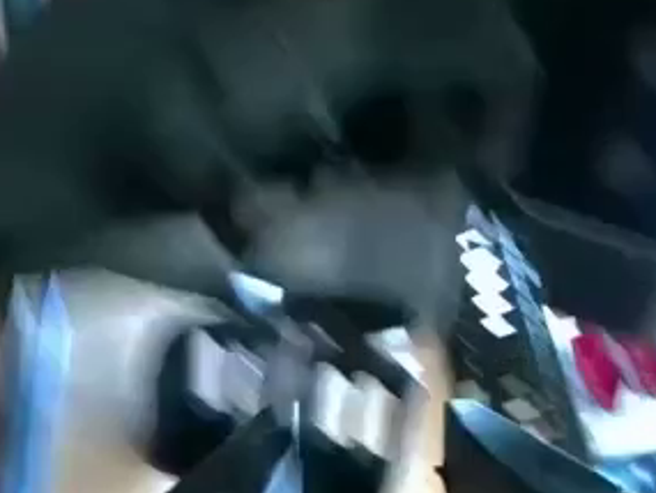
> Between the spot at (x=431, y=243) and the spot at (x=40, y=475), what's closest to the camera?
the spot at (x=431, y=243)
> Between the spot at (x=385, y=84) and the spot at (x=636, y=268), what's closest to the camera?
the spot at (x=385, y=84)
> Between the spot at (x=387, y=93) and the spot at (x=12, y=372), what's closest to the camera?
the spot at (x=387, y=93)
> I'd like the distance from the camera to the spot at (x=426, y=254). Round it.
11 cm
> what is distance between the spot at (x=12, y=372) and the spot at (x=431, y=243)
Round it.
9 cm
